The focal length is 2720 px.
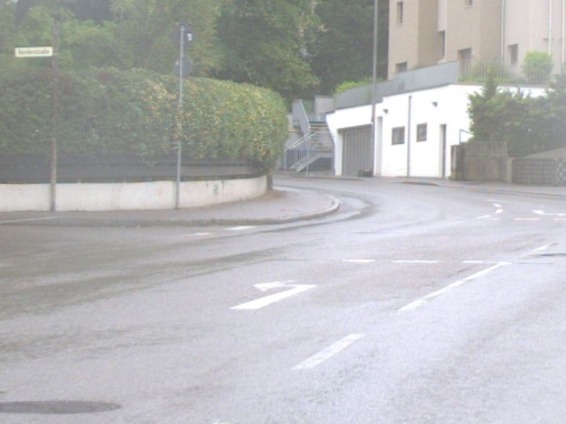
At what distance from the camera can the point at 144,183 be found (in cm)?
4602

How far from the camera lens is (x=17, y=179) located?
44.8 m

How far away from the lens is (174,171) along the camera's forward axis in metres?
47.2

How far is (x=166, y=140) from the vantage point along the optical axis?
46417 mm

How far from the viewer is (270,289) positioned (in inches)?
1001

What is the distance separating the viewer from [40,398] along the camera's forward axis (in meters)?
15.2

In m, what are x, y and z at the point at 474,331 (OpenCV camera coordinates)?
(1.40, 0.87, 19.93)

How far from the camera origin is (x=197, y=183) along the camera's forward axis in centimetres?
4813

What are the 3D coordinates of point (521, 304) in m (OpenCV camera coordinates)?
(2.03, 0.78, 23.10)

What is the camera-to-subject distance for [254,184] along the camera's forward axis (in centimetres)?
5564

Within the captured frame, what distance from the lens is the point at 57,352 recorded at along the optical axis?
1834cm
